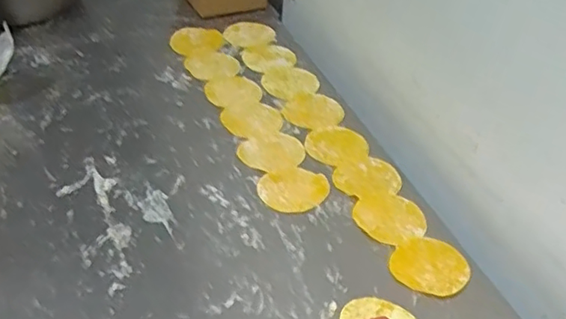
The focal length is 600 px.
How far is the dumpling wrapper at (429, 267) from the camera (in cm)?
68.2
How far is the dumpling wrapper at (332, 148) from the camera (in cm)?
83.0
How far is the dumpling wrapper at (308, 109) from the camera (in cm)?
88.6
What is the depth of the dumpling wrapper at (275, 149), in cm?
81.1
